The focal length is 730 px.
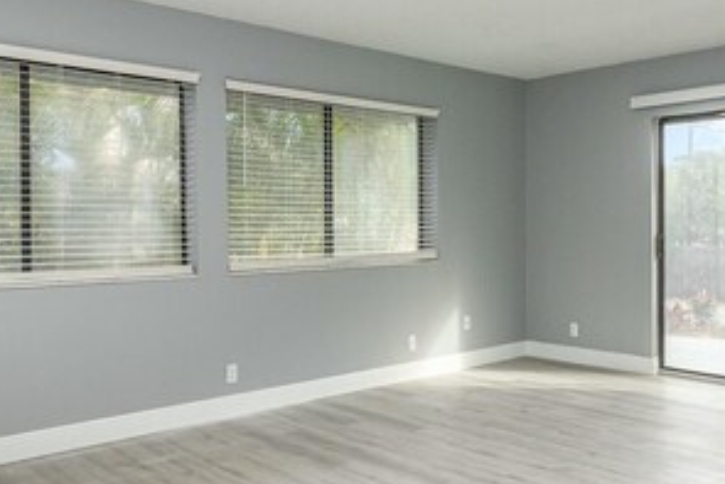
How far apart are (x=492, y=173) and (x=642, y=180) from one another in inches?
54.3

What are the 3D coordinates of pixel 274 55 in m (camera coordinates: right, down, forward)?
(-0.60, -1.33, 5.23)

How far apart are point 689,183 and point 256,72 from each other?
3585 millimetres

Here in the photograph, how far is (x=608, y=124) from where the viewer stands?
6.22 metres

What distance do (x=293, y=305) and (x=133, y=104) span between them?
68.5 inches

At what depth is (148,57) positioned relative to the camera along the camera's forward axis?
15.3 feet

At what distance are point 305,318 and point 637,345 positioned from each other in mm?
2871

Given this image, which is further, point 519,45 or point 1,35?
point 519,45

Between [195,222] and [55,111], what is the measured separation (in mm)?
1043

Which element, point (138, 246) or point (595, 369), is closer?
point (138, 246)

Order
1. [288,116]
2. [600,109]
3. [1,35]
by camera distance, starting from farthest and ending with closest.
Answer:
[600,109], [288,116], [1,35]

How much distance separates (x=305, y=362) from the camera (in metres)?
5.42

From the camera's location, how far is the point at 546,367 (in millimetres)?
6402

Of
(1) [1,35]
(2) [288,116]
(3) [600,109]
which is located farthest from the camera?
(3) [600,109]

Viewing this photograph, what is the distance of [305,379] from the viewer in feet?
17.8

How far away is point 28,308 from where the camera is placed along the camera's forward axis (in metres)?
4.26

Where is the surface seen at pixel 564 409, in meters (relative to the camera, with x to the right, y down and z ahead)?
(1.42, 1.16, 4.96)

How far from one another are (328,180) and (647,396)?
2888 mm

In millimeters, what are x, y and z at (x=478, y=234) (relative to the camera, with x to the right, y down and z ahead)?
(1081, -71, 6578)

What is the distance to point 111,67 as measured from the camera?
4.49 m

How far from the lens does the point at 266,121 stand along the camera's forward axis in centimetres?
522

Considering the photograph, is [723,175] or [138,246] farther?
[723,175]

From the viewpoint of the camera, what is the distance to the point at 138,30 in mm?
4625
